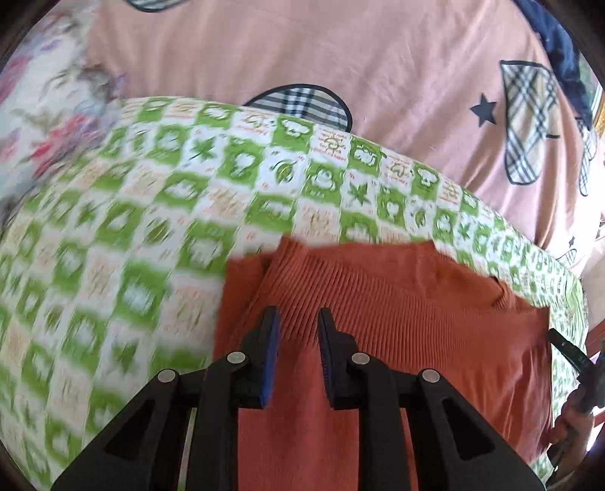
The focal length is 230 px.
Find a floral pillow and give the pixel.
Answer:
[49,113]

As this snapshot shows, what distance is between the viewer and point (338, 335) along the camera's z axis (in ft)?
0.31

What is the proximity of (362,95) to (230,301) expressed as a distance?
23.2cm

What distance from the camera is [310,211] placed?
0.663ft

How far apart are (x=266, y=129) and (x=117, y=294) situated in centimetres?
19.4

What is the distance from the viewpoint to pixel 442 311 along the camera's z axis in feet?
0.56

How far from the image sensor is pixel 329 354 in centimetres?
8.5

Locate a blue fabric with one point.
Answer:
(559, 49)

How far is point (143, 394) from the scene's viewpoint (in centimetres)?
5.4

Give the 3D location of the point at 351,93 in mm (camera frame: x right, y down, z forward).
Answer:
(56, -168, 198)

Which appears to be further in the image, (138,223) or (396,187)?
(396,187)

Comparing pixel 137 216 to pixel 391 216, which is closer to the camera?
pixel 137 216

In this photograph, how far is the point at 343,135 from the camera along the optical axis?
224mm

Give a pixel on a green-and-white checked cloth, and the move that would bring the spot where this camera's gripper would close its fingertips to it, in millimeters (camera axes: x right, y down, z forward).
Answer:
(151, 234), offset (-108, -49, 17)

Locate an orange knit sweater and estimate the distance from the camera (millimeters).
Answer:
(397, 332), 146 millimeters

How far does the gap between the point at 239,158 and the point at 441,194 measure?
231 mm

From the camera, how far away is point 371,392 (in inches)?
2.37

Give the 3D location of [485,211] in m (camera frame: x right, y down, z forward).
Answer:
(0.263, -0.059, 0.245)

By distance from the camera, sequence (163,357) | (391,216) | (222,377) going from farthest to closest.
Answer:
(391,216) > (163,357) > (222,377)

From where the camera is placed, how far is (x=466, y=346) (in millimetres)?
156

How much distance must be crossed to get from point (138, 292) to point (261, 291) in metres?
0.09
